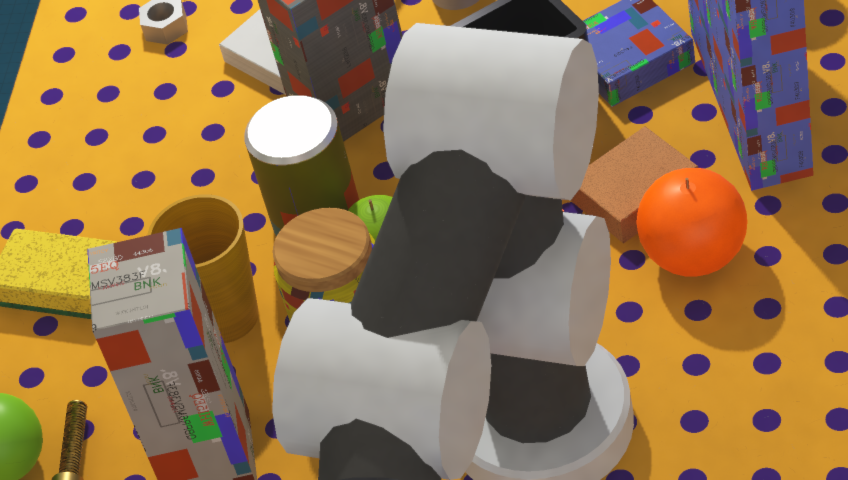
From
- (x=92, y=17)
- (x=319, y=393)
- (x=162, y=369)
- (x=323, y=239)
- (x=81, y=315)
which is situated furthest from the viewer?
(x=92, y=17)

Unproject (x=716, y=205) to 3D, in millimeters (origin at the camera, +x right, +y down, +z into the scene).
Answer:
(218, -26, 1687)

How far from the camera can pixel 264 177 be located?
176.4cm

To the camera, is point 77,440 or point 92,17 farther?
point 92,17

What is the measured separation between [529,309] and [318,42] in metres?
0.413

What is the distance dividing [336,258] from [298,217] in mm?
54

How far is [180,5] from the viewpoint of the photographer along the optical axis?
201.4 cm

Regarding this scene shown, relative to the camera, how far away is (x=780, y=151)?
175.7cm

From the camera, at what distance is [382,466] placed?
1.397 meters

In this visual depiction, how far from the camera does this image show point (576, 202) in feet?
5.908

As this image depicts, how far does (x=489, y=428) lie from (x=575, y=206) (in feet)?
0.820

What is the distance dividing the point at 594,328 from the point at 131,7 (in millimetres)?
691

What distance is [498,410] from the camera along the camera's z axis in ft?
5.247

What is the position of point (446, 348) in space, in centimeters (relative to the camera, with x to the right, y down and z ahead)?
(1.4, 6.7, 140.4)

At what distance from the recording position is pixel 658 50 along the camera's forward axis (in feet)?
6.120

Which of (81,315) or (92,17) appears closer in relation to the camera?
(81,315)

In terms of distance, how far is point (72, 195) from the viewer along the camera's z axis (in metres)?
1.907
